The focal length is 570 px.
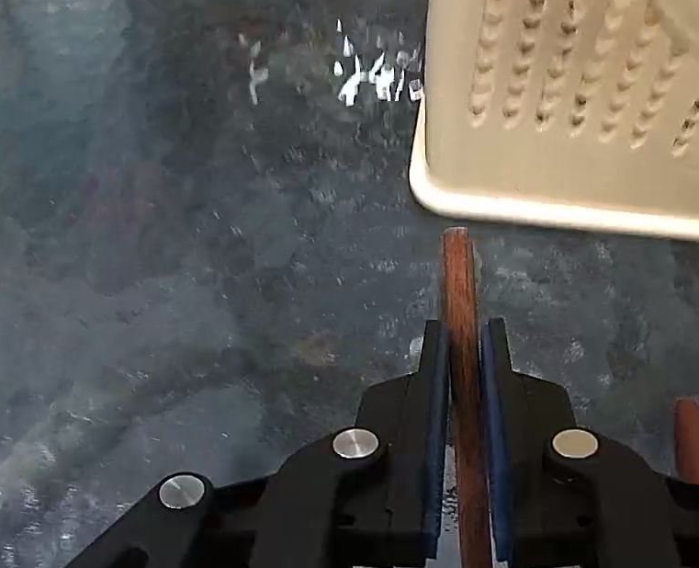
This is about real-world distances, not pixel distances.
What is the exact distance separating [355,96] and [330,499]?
0.537ft

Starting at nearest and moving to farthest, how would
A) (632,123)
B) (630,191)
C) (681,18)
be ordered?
(681,18) < (632,123) < (630,191)

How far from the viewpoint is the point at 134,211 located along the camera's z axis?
0.590 feet

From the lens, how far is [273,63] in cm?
21.7

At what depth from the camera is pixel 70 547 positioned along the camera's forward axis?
0.124 metres

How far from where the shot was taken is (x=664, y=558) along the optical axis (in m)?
0.055

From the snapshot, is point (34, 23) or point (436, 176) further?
point (34, 23)

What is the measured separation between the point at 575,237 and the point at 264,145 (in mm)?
110

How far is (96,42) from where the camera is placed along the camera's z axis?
9.22 inches

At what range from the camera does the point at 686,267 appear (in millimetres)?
156

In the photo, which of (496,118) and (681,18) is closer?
(681,18)

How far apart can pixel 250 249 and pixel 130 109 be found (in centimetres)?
8.9

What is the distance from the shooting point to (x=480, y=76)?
127 millimetres

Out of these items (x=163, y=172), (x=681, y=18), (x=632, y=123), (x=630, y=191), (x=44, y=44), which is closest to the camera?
(x=681, y=18)

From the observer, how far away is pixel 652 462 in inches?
5.00

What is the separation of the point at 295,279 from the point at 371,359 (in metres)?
0.033

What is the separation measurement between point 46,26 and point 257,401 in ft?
0.775

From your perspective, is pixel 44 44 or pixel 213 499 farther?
pixel 44 44

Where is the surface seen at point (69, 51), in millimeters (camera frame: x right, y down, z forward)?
(-141, -103, 233)

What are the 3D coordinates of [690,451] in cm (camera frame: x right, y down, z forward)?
(8.0, 4.5, 11.6)

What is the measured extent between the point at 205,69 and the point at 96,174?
0.065 m

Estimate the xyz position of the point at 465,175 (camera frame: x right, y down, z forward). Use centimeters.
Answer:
(3.3, -3.2, 15.9)

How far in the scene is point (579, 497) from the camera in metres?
0.072
